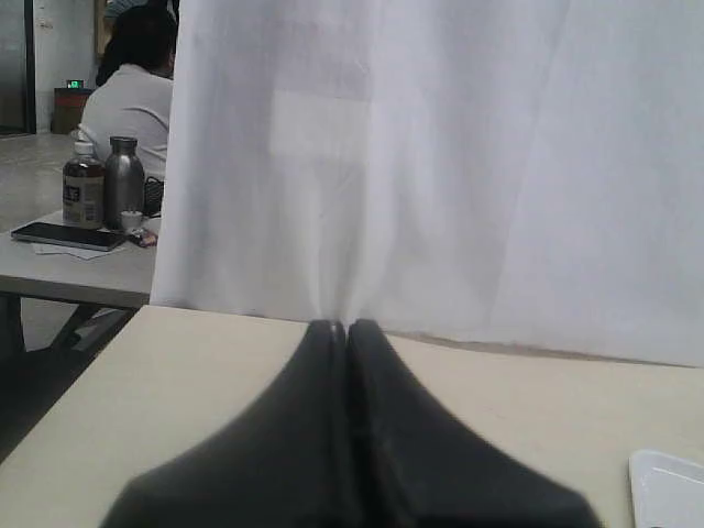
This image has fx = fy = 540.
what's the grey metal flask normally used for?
it's used for carrying and storing drinks.
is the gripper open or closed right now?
it's closed, with its two dark fingers together.
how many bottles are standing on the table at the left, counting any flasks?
two bottles
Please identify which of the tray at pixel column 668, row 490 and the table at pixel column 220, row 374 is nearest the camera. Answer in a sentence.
For the tray at pixel column 668, row 490 versus the table at pixel column 220, row 374, closer to the camera is the tray.
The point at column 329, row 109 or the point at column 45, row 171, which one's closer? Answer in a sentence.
Of the point at column 45, row 171 and the point at column 329, row 109, the lower depth value goes to the point at column 329, row 109.
